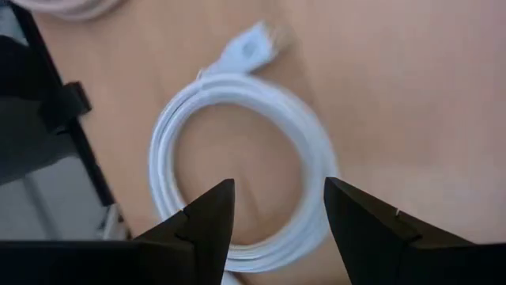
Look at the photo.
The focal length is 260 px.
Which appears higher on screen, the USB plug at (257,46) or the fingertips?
The USB plug at (257,46) is higher in the camera image.
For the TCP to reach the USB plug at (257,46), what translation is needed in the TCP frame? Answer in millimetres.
The move that takes the tool tip to the USB plug at (257,46), in its own frame, is 9 mm to the left, 57 mm up and 59 mm forward.
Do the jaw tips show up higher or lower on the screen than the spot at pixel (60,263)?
In the image, the jaw tips appear higher than the spot at pixel (60,263).
